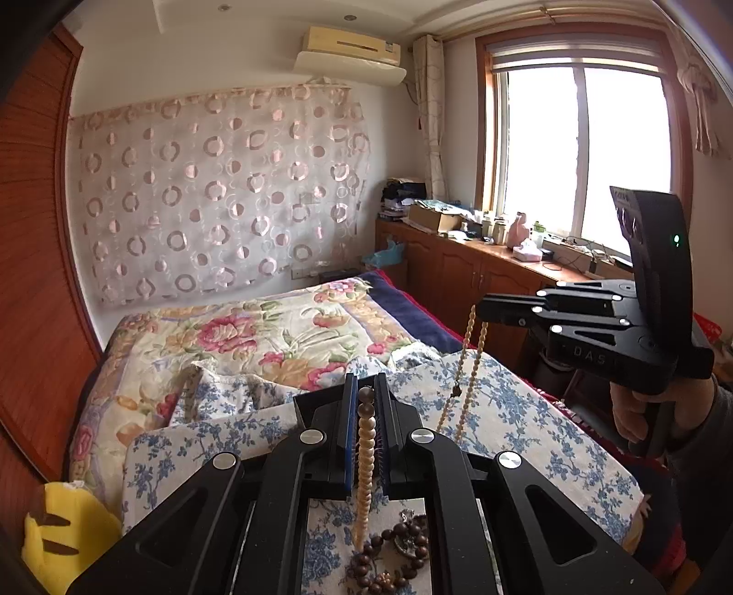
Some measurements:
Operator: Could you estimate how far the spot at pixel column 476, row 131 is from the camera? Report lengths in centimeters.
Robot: Roughly 165.9 cm.
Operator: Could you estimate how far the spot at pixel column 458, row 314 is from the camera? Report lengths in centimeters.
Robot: Roughly 175.1 cm.
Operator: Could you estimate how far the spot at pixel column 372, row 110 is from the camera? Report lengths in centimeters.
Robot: Roughly 187.8 cm.
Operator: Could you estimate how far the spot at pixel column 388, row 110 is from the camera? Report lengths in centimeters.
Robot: Roughly 193.6 cm.
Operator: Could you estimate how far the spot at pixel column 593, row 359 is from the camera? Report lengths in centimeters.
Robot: Roughly 11.3 cm.
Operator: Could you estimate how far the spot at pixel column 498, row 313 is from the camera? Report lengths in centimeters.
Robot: Roughly 18.3 cm.
